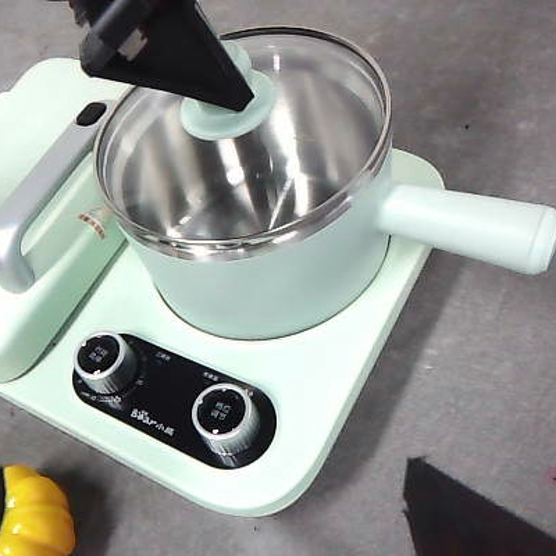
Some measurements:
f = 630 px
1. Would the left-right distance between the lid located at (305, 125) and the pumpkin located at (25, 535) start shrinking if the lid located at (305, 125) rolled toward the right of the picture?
No.
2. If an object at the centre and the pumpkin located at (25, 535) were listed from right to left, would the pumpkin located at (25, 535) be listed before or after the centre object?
After.
